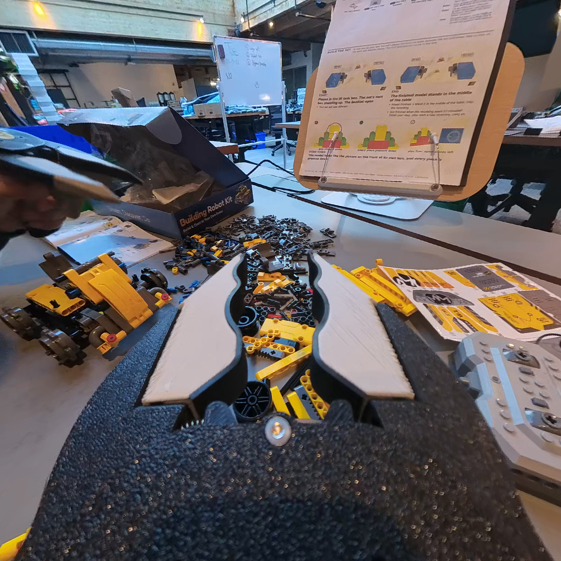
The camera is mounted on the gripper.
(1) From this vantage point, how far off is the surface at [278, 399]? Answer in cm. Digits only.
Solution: 19.0
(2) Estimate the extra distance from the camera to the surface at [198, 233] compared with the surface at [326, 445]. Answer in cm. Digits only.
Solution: 41.6
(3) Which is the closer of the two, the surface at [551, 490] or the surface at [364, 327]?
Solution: surface at [364, 327]
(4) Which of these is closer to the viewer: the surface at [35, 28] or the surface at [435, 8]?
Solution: surface at [435, 8]
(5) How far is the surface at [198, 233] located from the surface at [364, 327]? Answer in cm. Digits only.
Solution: 44.0
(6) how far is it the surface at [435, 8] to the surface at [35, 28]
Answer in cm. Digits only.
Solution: 771.9
